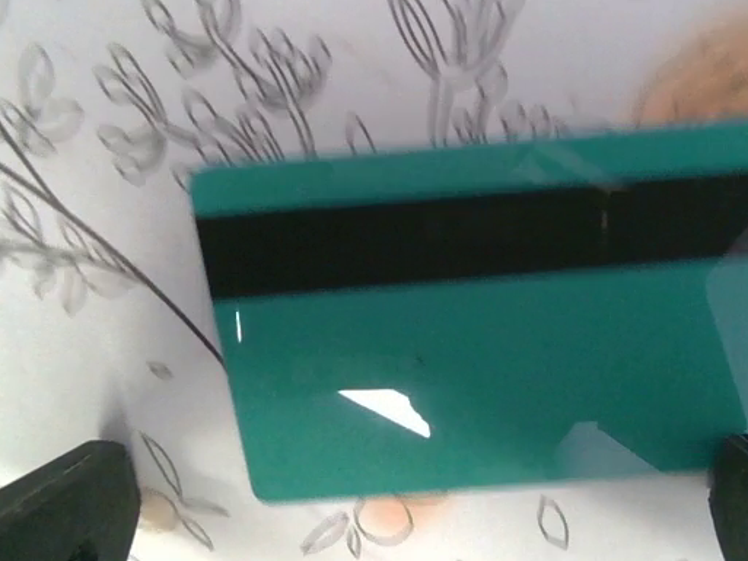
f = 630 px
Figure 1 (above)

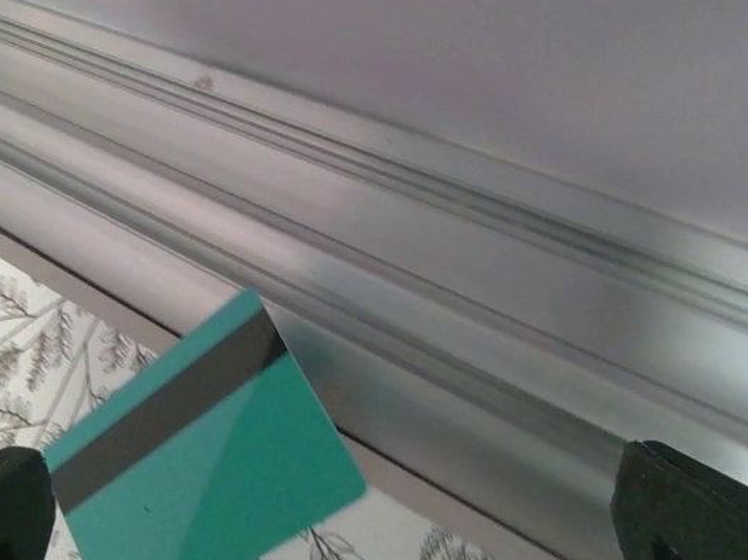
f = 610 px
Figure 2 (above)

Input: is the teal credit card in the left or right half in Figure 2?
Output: Left
